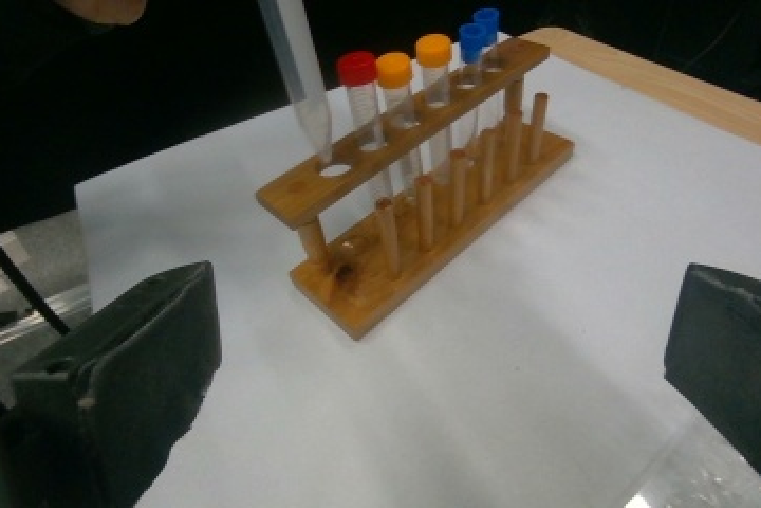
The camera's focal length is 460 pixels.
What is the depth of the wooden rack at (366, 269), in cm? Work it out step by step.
Actual span ~ 20.9 cm
Edge pixels: (290, 274), (545, 120)
Apparent span = sqrt((545 - 290)**2 + (274 - 120)**2) = 298 px
Depth = focal length * actual span / apparent span = 460 * 20.9 / 298 = 32.3 cm
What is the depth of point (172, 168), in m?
0.439
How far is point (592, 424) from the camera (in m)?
0.230
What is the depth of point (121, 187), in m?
0.426
